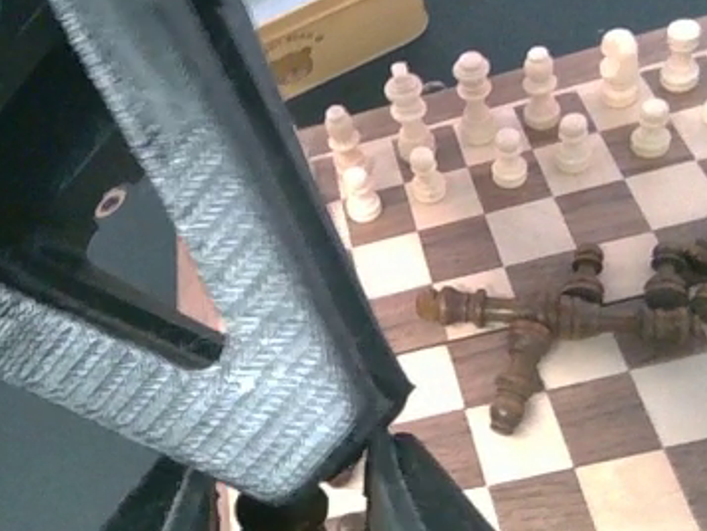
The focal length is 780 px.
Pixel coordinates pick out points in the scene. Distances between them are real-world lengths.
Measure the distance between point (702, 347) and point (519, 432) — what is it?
73 mm

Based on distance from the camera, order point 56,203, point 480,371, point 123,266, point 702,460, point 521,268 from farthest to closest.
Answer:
point 123,266, point 521,268, point 480,371, point 702,460, point 56,203

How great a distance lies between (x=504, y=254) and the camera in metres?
0.339

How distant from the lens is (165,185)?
3.04 inches

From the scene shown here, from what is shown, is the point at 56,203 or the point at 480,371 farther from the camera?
the point at 480,371

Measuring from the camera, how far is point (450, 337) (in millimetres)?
321

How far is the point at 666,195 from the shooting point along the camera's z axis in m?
0.338

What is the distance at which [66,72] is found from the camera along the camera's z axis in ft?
0.373

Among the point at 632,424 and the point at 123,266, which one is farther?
the point at 123,266

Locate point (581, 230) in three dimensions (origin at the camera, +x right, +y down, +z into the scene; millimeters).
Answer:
(95, -15, 337)

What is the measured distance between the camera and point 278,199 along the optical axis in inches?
3.26

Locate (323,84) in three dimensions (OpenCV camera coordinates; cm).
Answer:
(-1.8, -10.9, 45.9)

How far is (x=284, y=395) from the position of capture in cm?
7.7

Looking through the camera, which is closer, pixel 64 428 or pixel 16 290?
pixel 16 290

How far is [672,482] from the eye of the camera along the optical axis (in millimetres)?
276

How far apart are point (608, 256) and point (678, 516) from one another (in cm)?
10.3

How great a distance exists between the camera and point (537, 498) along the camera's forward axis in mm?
281

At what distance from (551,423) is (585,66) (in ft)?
0.616

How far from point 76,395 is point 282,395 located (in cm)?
2.2

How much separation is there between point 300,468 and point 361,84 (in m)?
0.395

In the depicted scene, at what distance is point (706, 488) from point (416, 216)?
155 millimetres

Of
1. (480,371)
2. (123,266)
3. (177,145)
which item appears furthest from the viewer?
(123,266)

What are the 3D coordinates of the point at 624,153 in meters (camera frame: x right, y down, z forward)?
(0.120, -0.050, 0.355)
